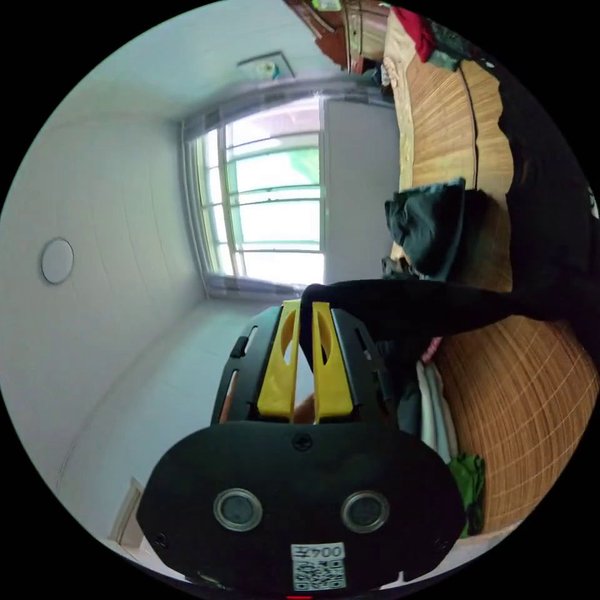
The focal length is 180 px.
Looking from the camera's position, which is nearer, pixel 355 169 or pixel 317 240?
pixel 355 169

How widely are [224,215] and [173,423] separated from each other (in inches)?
111.10

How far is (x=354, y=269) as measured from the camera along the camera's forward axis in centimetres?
244.1

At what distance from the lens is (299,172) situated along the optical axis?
2032 mm

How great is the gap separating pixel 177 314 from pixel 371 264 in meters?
2.911

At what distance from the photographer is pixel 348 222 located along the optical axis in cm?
215.8

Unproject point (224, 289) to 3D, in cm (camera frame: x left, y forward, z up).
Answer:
(133.9, 280.8, 28.7)

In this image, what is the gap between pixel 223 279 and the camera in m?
2.706

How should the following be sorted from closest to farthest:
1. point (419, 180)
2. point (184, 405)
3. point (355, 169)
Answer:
point (419, 180), point (184, 405), point (355, 169)

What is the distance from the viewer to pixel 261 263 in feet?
9.207

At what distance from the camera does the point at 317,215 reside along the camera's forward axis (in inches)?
90.14

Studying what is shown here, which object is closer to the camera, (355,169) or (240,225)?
(355,169)

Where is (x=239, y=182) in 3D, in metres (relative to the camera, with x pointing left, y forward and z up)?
(0.972, 2.214, 1.897)

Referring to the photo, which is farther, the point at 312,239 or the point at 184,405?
the point at 312,239

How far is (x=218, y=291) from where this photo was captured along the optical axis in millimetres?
2813

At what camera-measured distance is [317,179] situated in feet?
6.683

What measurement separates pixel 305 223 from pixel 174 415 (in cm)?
277.3

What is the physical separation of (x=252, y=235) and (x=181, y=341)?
1.882 m

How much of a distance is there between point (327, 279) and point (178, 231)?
89.23 inches

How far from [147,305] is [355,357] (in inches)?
101.05

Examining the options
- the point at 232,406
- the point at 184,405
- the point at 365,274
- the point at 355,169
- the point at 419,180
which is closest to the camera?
the point at 232,406

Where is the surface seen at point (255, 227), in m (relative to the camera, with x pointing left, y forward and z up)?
(0.745, 2.536, 1.239)

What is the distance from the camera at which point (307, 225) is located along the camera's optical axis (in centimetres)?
238.7
